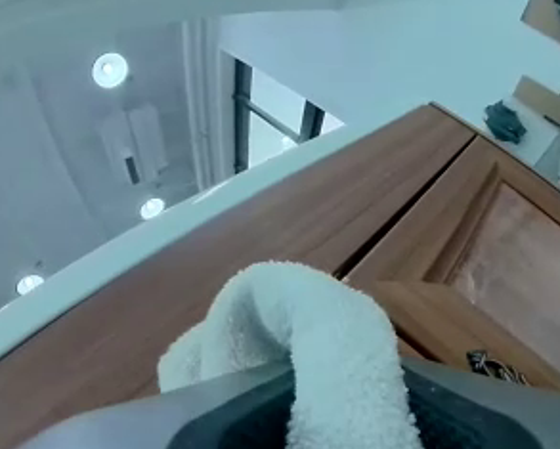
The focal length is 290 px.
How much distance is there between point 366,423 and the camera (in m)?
0.057

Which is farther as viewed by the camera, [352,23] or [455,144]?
[352,23]

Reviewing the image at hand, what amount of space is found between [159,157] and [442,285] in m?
6.000

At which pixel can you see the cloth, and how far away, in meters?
[341, 388], 0.065 meters

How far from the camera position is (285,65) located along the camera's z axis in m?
3.423

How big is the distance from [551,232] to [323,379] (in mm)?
278

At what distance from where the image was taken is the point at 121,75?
3.612 m

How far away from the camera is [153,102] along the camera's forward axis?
173.02 inches

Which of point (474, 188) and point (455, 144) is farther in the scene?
point (455, 144)

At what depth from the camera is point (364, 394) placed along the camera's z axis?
0.208 ft

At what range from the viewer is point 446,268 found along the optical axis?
0.165m

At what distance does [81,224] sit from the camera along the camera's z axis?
17.172ft

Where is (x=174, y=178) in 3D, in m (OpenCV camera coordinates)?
(-2.234, -0.951, 6.115)

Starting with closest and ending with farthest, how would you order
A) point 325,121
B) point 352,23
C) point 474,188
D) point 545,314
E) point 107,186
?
point 545,314 → point 474,188 → point 352,23 → point 325,121 → point 107,186

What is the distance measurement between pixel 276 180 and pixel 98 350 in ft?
0.469

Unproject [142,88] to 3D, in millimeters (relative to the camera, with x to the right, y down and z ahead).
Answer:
(-2153, -2016, 4120)

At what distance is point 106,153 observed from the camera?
186.19 inches

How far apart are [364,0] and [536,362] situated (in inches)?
121.75
